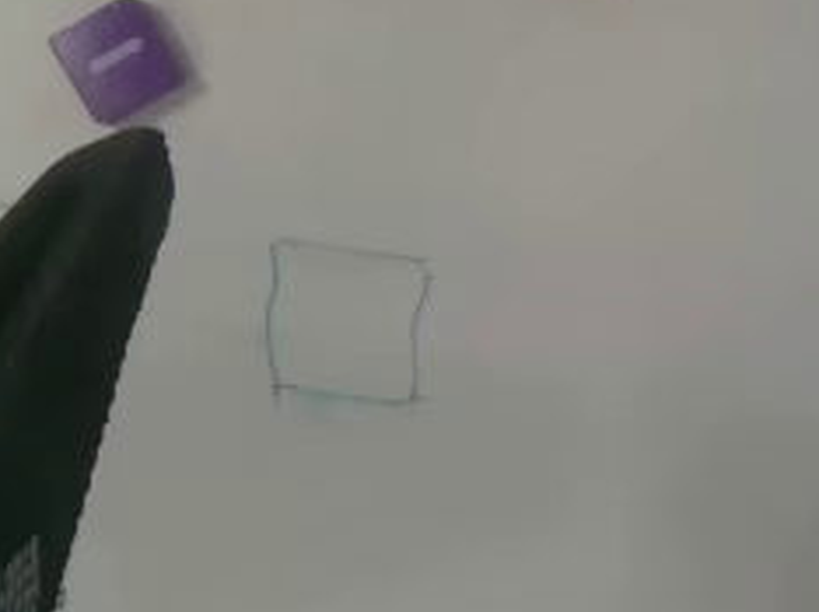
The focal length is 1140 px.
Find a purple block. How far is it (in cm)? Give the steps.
Location: (113, 50)
Endpoints: (93, 12), (145, 102)
Span in the image = sqrt((145 - 93)^2 + (102 - 12)^2) = 104 px
Real span: about 3.2 cm
Depth = focal length * real span / span in the image = 1140 * 3.2 / 104 = 35.1 cm
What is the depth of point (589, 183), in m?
0.373
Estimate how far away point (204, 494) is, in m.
0.366
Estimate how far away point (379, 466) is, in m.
0.370
